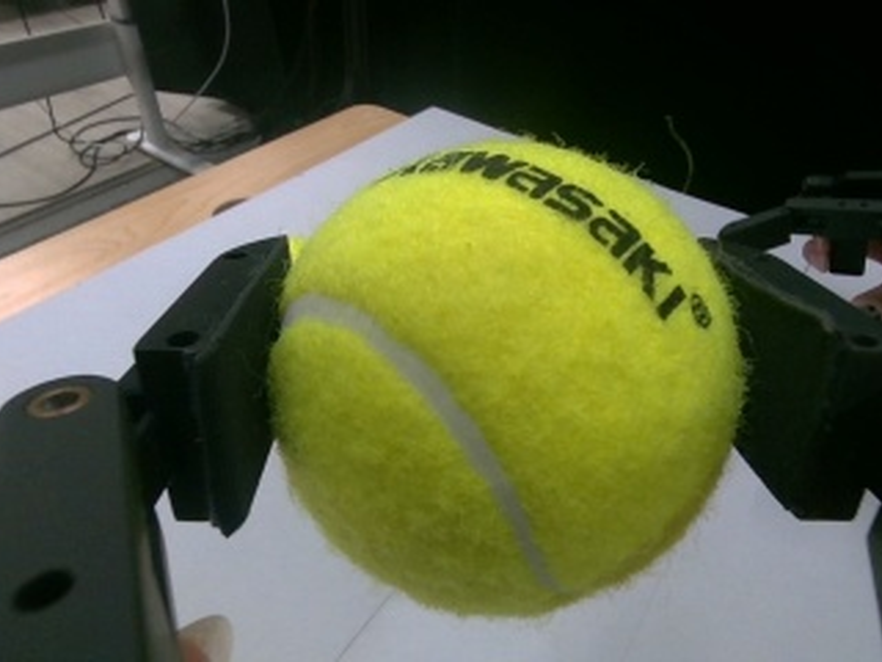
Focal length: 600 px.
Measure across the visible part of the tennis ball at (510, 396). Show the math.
True span: about 5.3 cm
Edge pixels: (430, 155), (578, 598)
Span in the image = sqrt((578 - 430)^2 + (598 - 155)^2) = 467 px
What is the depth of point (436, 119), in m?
0.619
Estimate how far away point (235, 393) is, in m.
0.079
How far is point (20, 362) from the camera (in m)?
0.340
